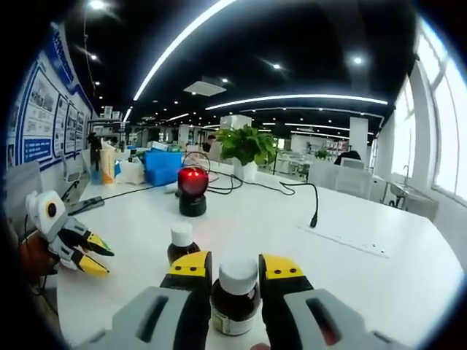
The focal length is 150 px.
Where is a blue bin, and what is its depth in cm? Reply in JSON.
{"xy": [163, 164], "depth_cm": 60.2}
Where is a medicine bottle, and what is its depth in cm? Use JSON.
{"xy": [236, 291], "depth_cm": 8.7}
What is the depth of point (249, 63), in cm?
260.6
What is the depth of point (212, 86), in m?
3.573
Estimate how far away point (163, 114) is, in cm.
528.1
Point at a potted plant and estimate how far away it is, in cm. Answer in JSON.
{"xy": [250, 149], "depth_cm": 78.9}
